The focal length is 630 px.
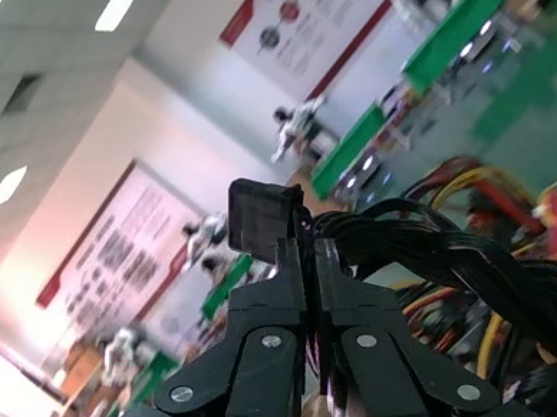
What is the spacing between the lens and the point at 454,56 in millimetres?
7001

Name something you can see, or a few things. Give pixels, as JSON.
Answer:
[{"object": "black cables", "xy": [513, 293]}]

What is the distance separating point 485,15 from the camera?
6806mm

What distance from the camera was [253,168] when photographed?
28.160 feet

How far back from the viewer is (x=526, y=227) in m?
0.49

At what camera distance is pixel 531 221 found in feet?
1.56

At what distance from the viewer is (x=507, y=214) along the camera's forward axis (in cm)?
49.6

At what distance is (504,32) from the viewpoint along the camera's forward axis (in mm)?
6831

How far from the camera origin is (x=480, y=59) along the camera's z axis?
7.03m
